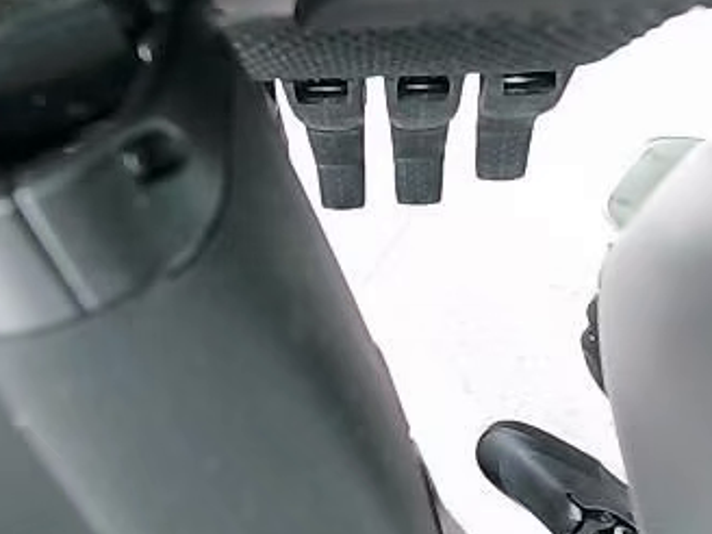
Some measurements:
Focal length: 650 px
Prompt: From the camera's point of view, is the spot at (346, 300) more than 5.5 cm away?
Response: yes

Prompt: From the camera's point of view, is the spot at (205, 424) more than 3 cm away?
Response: yes

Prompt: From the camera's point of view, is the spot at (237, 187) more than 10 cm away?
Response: no

